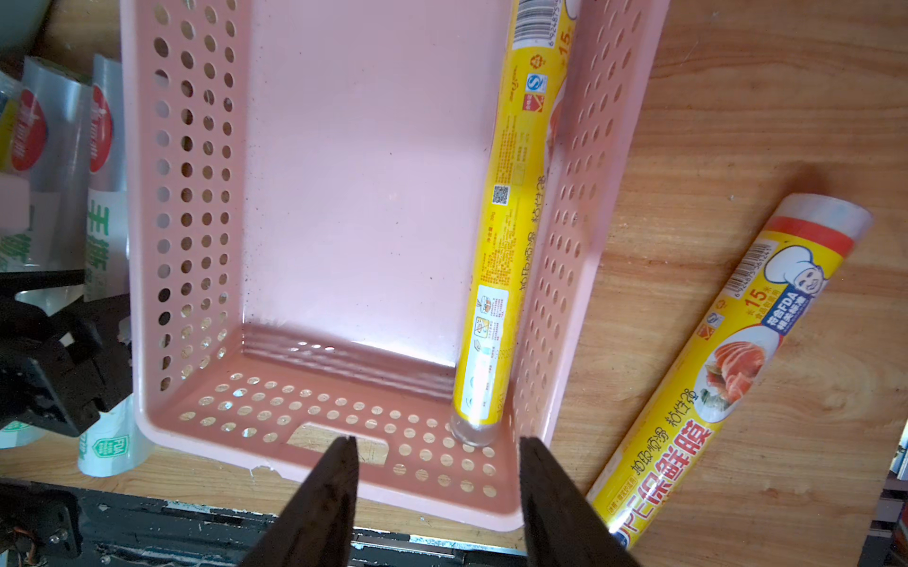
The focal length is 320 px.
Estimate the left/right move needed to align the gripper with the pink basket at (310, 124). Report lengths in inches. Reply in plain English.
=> 4.1 inches to the left to line up with the pink basket.
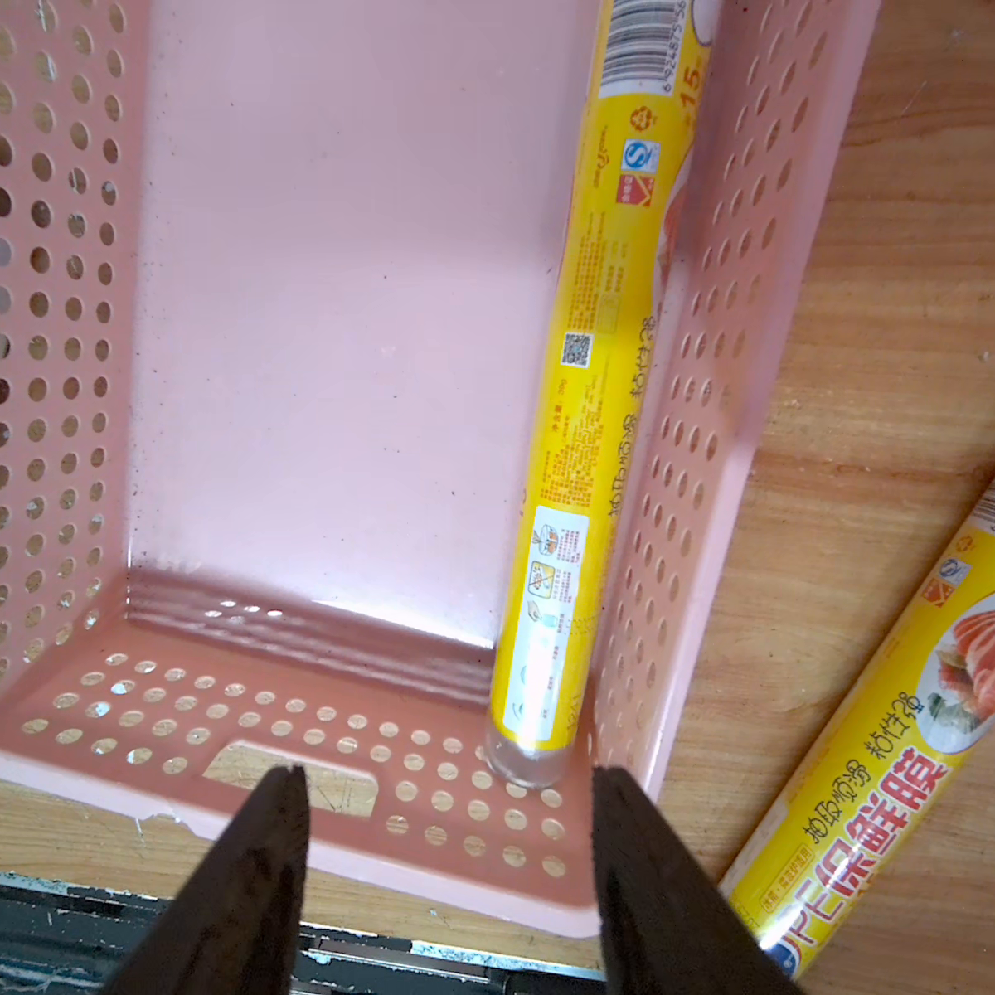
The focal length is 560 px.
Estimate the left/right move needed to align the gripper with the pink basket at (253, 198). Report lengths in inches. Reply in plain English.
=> 3.6 inches to the left to line up with the pink basket.
